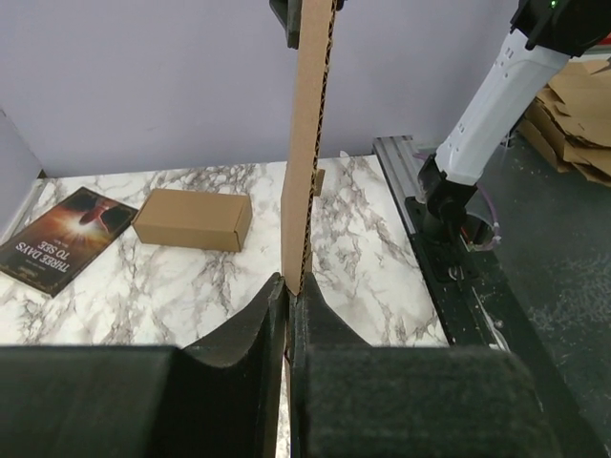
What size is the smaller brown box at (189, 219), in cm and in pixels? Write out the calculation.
True size: about 19.2 cm
Edge pixels: (136, 215), (249, 224)
Size in pixels = sqrt((249 - 136)^2 + (224 - 215)^2) = 113 px
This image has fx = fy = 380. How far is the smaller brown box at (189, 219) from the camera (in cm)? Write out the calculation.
Depth = focal length * true size / size in pixels = 380 * 19.2 / 113 = 64.6 cm
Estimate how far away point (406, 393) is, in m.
0.03
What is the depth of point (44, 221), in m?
0.67
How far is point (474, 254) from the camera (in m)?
0.63
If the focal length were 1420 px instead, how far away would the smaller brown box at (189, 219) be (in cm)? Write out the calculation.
Depth = focal length * true size / size in pixels = 1420 * 19.2 / 113 = 241.3 cm
